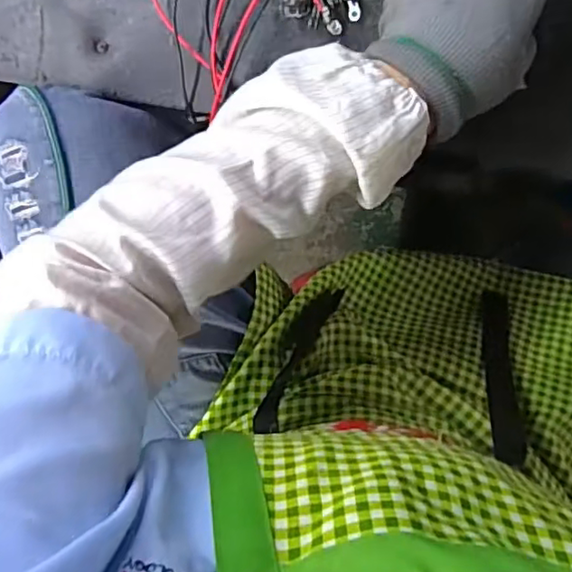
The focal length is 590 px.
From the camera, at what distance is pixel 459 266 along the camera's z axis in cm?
62.2

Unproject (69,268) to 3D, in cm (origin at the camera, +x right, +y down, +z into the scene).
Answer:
(-10.4, -1.1, 27.9)

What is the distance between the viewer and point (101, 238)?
0.960 ft

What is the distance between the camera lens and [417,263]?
611 millimetres

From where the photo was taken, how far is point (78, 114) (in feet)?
1.264

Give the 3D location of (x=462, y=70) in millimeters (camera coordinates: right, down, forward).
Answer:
(95, -120, 313)

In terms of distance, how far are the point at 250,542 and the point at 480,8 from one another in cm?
28.6

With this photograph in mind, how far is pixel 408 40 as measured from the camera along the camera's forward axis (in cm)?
31.7

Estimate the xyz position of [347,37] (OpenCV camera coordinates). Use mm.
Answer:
(43, -179, 402)

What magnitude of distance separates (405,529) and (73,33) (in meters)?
0.393

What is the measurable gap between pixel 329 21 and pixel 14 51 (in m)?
0.237

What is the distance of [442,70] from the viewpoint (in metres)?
0.311

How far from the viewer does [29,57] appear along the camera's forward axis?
42.2cm

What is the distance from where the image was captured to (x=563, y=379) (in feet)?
1.799

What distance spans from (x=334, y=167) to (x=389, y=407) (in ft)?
0.722

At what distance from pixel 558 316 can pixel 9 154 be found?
1.667 feet

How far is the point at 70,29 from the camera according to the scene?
42.0cm
